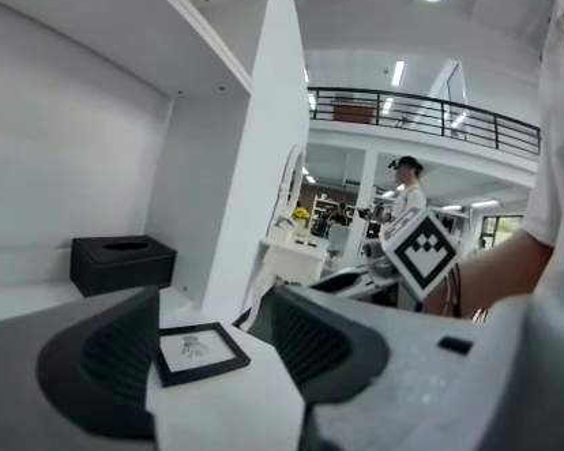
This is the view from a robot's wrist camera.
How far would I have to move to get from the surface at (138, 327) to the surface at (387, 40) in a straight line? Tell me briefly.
Somewhere around 221.3 in.
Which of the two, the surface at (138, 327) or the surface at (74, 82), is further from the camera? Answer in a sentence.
That's the surface at (74, 82).
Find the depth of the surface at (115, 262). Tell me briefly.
Estimated at 11.5 in.
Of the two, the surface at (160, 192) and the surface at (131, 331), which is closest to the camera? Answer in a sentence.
The closer one is the surface at (131, 331).
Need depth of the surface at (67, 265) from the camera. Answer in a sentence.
The surface at (67, 265) sits about 11.1 in away.
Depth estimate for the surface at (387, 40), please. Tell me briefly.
Somewhere near 130.8 in.
